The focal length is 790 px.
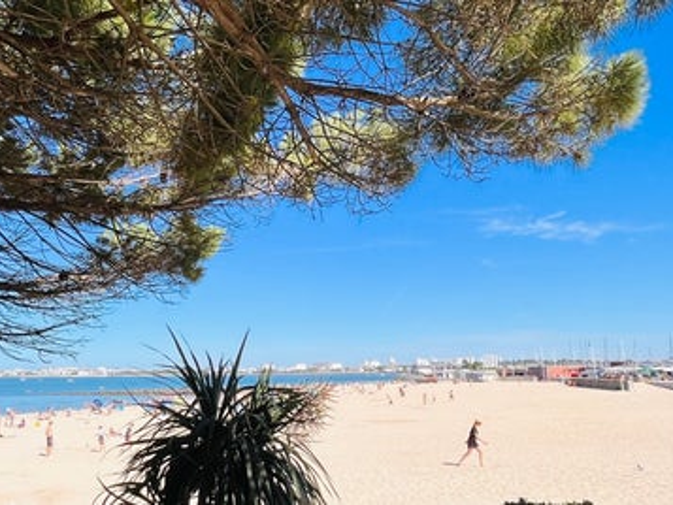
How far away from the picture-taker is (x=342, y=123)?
10.7 feet

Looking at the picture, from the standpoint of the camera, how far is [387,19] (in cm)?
251

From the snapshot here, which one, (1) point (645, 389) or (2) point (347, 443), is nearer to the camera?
(2) point (347, 443)

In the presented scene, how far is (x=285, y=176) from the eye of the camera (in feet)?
12.4

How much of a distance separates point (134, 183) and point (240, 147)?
0.80 m

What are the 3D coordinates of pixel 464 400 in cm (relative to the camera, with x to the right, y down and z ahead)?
(636, 746, 4068)

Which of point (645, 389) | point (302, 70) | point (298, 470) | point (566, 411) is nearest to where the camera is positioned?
point (302, 70)

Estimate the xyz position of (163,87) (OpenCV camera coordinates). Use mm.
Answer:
(-574, -546, 2562)

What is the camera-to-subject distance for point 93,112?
2.58 metres

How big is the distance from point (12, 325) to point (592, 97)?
2.71 m

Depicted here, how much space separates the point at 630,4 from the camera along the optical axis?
310cm

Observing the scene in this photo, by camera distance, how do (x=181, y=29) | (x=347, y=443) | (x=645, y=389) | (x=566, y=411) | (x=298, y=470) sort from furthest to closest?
(x=645, y=389)
(x=566, y=411)
(x=347, y=443)
(x=298, y=470)
(x=181, y=29)

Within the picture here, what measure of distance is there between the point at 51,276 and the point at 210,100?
1367 mm

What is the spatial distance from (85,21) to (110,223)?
4.56 feet

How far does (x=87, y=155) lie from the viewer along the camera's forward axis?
3.22m

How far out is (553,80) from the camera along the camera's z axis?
11.3 feet

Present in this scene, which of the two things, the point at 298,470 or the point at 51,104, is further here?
the point at 298,470

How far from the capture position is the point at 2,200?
9.82 ft

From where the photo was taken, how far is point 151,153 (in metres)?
3.35

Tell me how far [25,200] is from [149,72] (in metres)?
1.01

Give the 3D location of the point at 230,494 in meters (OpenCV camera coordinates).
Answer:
(-0.43, 0.98, 3.16)

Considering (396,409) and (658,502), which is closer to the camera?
(658,502)

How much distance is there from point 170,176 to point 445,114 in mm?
1232
